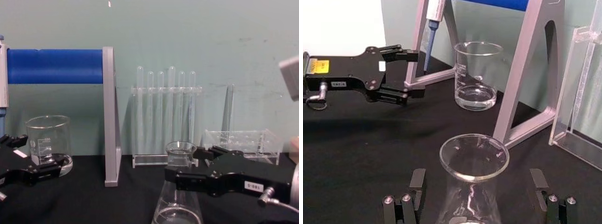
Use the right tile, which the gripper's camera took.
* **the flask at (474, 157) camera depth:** 0.196 m
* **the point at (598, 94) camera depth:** 0.392 m
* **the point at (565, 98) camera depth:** 0.372 m
